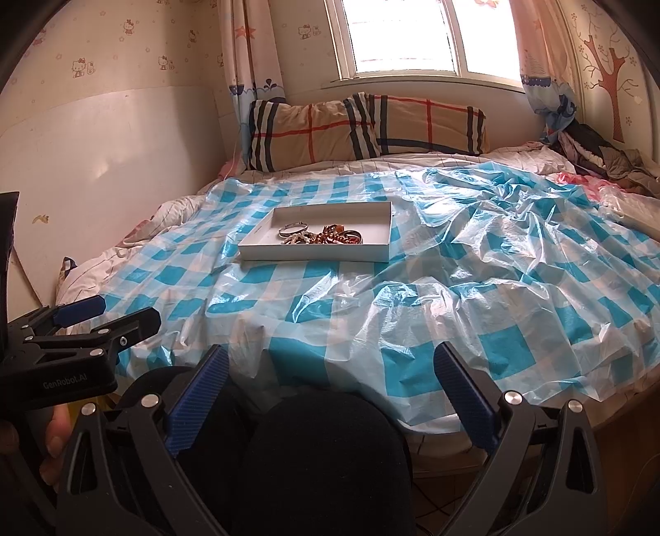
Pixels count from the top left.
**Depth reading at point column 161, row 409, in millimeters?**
60 mm

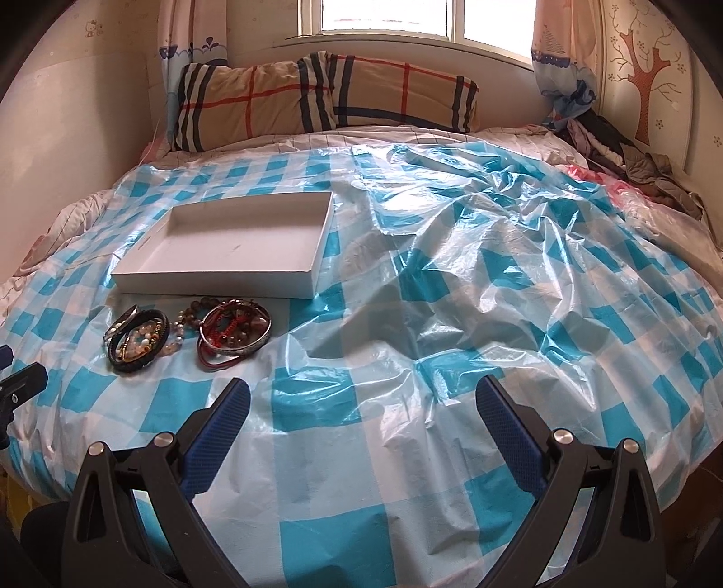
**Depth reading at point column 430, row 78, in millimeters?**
781 mm

